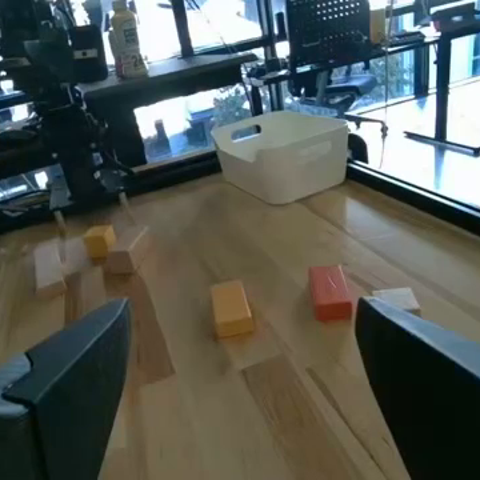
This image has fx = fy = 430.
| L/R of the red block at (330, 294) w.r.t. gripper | right |
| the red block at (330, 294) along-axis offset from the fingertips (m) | 0.226 |
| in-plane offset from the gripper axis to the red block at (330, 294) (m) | right 0.091 and down 0.112 |
